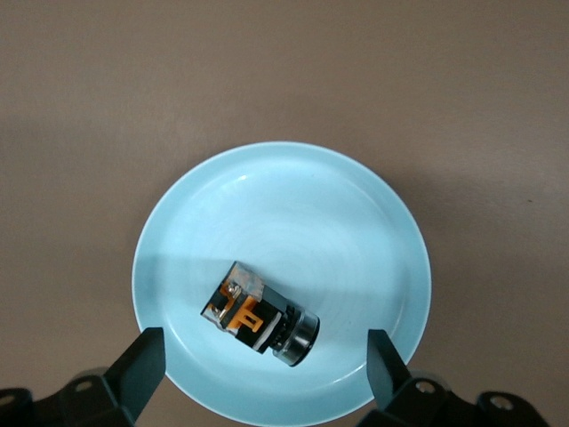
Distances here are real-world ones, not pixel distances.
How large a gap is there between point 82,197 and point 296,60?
0.17m

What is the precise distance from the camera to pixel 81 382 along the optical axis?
0.10m

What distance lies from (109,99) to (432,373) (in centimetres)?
28.4

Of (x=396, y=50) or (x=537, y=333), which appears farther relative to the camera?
(x=537, y=333)

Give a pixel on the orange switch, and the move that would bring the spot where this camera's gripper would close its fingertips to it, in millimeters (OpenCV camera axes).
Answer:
[259, 313], offset (-6, -7, 35)

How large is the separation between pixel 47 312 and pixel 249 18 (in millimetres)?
239

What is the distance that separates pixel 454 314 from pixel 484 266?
3.8cm

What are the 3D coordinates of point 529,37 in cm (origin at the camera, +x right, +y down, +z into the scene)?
(14.6, -10.9, 20.7)

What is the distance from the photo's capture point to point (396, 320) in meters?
0.23

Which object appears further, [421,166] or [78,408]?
[421,166]

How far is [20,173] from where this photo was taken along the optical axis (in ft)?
0.74

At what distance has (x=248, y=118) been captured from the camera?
0.711ft

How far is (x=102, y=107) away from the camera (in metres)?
0.22

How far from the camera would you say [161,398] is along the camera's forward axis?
0.25 m

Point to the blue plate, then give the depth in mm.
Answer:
(280,222), 222 mm

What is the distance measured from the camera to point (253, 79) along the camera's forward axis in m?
0.21

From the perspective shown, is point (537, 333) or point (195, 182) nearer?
point (195, 182)

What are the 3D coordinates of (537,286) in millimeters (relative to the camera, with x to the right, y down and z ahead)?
(169, 47, 230)

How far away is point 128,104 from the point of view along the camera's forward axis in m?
0.22
